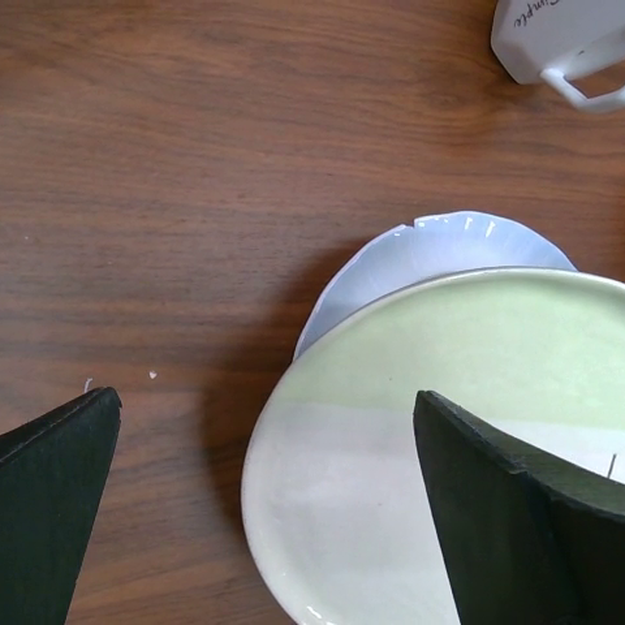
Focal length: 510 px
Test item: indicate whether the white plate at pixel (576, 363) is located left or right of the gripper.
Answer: right
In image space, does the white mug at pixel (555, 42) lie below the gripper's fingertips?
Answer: no
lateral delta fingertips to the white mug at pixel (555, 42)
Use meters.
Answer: right: 0.159 m
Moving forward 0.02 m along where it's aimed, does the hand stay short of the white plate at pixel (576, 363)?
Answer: yes
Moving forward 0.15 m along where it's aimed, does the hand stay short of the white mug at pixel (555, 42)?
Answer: yes
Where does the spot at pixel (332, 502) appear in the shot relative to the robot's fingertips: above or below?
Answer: below
